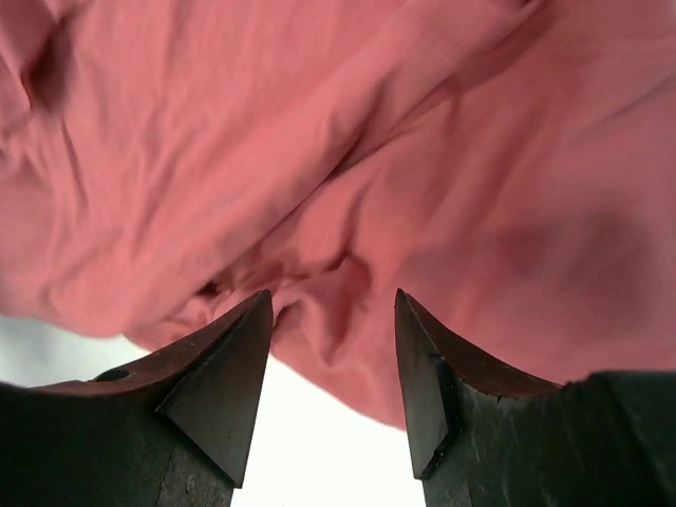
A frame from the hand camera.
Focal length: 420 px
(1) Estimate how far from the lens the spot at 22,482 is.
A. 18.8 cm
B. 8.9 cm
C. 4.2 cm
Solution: C. 4.2 cm
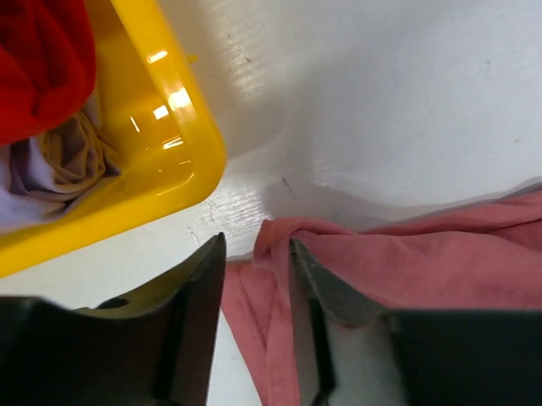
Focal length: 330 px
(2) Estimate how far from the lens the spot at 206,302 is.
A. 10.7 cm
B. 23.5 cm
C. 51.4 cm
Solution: A. 10.7 cm
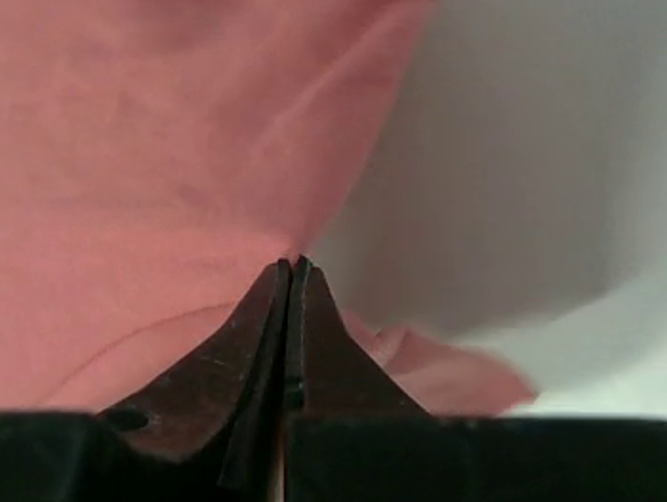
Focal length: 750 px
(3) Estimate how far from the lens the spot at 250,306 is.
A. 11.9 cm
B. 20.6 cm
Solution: A. 11.9 cm
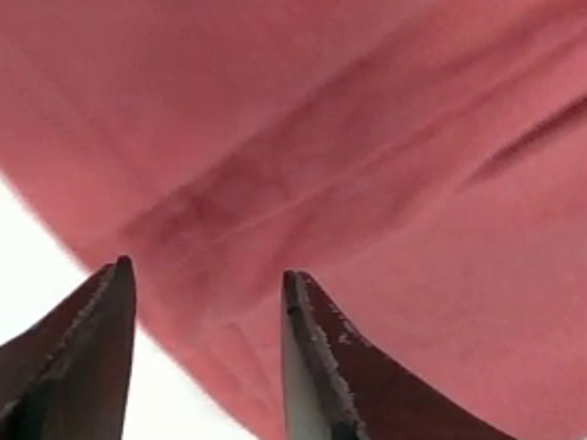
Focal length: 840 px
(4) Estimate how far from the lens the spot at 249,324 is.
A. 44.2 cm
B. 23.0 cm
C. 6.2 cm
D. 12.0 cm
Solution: B. 23.0 cm
